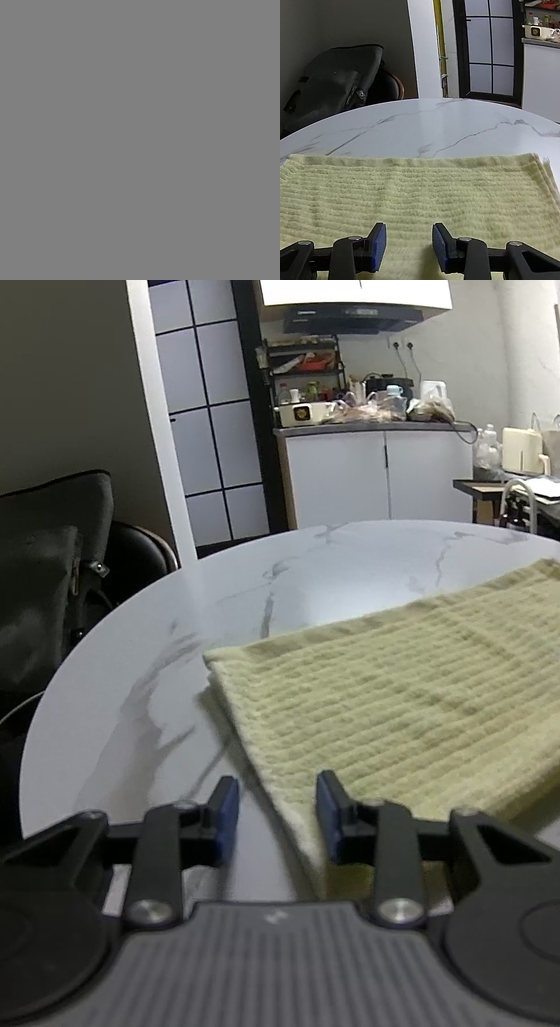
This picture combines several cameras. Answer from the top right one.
Operator: nearer the camera? the round white marble table located at (444, 124) or the spot at pixel (514, 185)
Robot: the spot at pixel (514, 185)
Operator: Looking at this photo, would you say the dark backpack located at (338, 83) is nearer to the camera than the pale yellow-green ribbed towel located at (413, 198)?
Robot: no
Operator: i need the depth for the spot at pixel (470, 10)
I need it in m.
Robot: 2.160 m
Operator: Calculate the distance from the spot at pixel (287, 196) to the dark backpack located at (338, 83). I need it in m.
Robot: 0.590 m
Operator: In this photo, does the spot at pixel (544, 126) lie less than 0.1 m from the point the shot was taken from?
Robot: no
Operator: What's the range from the camera to the spot at pixel (526, 54) (m)?
Robot: 1.645 m
Operator: Is the spot at pixel (497, 80) less than 2 m from the camera?
Robot: no
